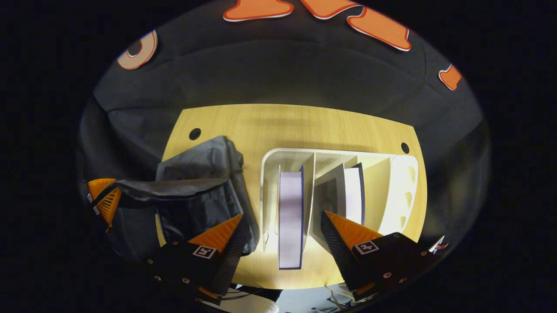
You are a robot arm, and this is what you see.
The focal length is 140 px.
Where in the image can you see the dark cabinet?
I can't spot any dark cabinet.
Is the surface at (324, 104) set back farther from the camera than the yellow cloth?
No yellow cloth in view, so I can't say.
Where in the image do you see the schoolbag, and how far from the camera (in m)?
(197, 204), 0.323m
